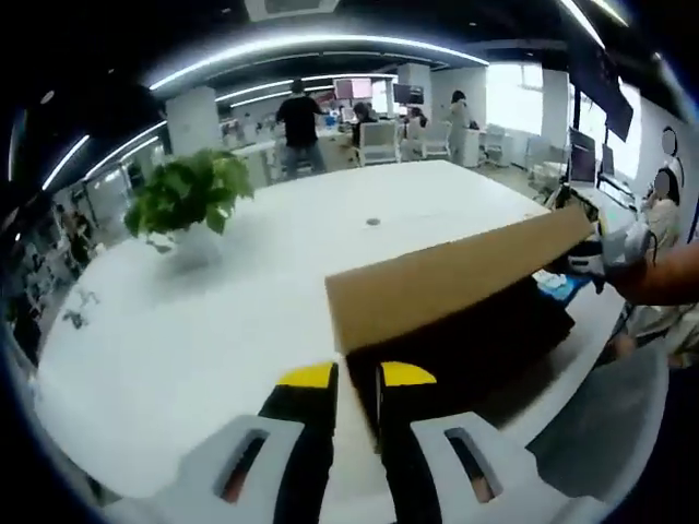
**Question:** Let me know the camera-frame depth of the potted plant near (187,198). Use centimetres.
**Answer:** Approx. 38 centimetres

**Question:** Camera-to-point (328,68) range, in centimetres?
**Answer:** Approx. 446 centimetres

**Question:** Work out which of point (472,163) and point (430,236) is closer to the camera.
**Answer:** Point (430,236)

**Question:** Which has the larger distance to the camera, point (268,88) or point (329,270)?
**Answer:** Point (268,88)

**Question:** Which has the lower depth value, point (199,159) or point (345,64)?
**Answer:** Point (199,159)

